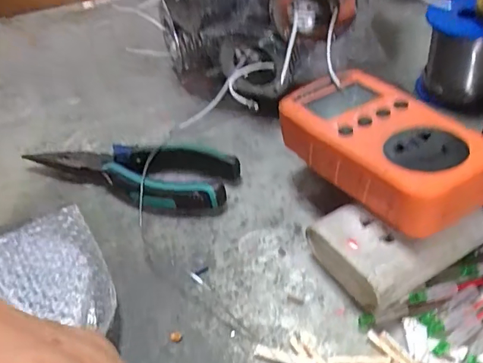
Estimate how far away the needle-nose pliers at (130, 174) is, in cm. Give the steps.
Edges: (22, 157), (238, 161)
True span parallel to the image plane ≈ 15.0 cm
Apparent span = √((238 - 22)² + (161 - 157)²) = 216 px
Focal length ≈ 470 px
Depth = focal length × true span / apparent span = 470 × 15.0 / 216 = 32.6 cm
